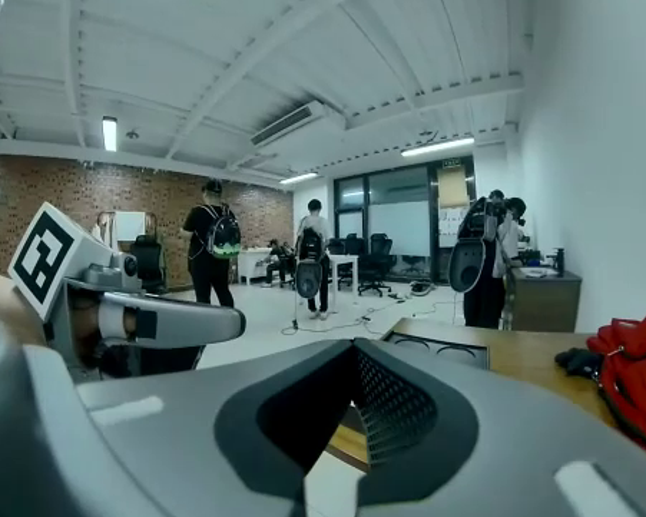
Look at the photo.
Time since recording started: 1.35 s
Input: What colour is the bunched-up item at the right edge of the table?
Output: Mostly red
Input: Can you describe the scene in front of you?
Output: I see a large indoor room with a brick wall at the back left, several people standing or sitting, office chairs, tables and cables on the floor. In the foreground are grey gripper parts over a wooden table, along with a white block bearing a black-and-white square marker. Some of the standing people have gear or bags on their backs.
Input: How far does the box located at (449, 345) lie from the point of view of this shot, in meters?
Output: 0.4m
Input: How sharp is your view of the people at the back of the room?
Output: They look rather soft, with little fine detail.
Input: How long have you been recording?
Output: 1.35 s
